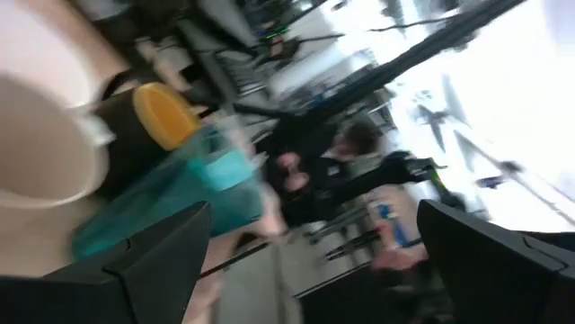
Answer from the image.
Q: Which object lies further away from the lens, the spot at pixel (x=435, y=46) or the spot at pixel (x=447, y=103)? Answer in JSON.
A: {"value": "spot at pixel (x=447, y=103)"}
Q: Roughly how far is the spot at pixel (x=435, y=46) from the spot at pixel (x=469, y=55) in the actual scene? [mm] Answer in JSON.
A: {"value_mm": 4008}
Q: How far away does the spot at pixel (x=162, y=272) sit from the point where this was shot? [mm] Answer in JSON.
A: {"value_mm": 73}
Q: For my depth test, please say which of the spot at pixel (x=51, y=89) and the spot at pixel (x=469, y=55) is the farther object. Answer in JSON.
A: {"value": "spot at pixel (x=469, y=55)"}
